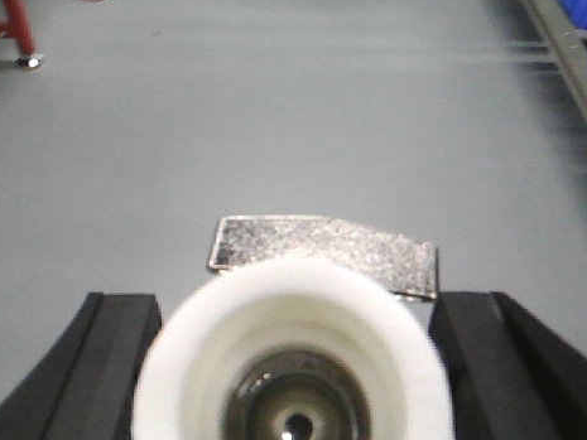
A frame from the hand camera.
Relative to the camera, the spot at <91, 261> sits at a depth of 1.47 metres.
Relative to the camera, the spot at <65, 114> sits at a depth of 1.79 metres.
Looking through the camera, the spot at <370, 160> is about 1.69 metres away.
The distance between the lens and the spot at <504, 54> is 2.02 metres.
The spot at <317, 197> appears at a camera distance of 1.60 metres.
